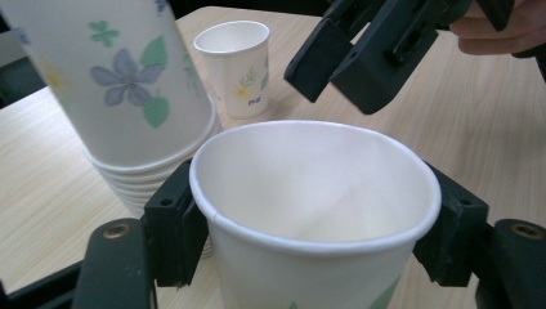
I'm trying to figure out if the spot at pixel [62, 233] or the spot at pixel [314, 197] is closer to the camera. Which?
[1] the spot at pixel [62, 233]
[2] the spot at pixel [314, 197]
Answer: [2] the spot at pixel [314, 197]
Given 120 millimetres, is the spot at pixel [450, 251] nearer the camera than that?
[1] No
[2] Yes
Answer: [2] Yes
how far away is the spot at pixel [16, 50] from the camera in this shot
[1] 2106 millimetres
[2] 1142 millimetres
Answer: [2] 1142 millimetres
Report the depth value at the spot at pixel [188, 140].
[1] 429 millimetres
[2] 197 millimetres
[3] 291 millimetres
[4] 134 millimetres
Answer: [4] 134 millimetres
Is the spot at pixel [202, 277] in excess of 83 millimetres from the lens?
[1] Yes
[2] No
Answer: [1] Yes
